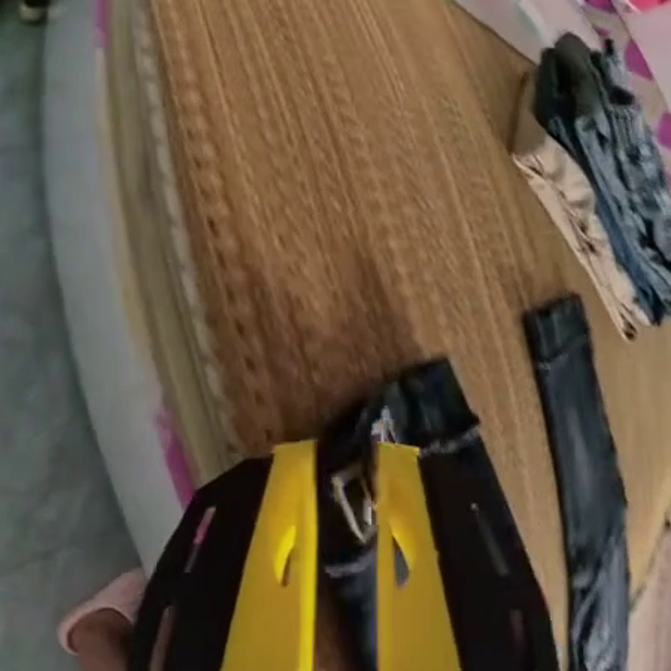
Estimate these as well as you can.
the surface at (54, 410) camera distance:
106.3 centimetres
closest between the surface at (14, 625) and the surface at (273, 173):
The surface at (273, 173)
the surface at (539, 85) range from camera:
69.2 centimetres
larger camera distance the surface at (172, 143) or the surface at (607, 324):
The surface at (607, 324)
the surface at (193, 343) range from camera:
26.0 centimetres
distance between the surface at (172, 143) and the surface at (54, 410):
111.0 centimetres
